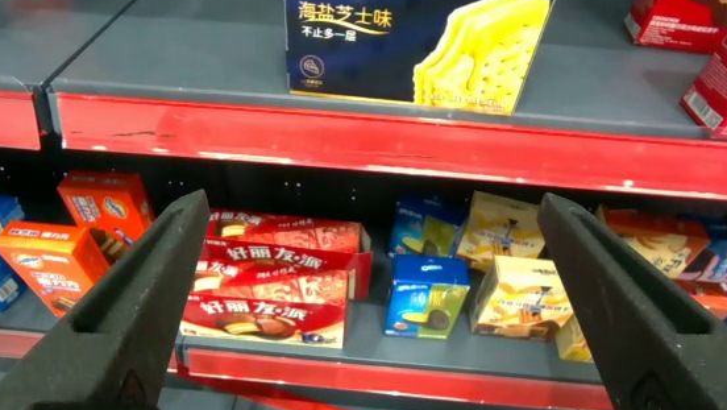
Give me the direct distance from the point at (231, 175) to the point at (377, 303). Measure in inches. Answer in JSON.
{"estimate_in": 12.4}
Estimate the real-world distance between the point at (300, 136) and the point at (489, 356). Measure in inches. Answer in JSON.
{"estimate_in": 17.9}
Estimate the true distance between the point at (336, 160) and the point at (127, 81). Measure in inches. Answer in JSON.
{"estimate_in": 6.1}
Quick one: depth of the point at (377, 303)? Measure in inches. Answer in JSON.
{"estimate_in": 24.9}
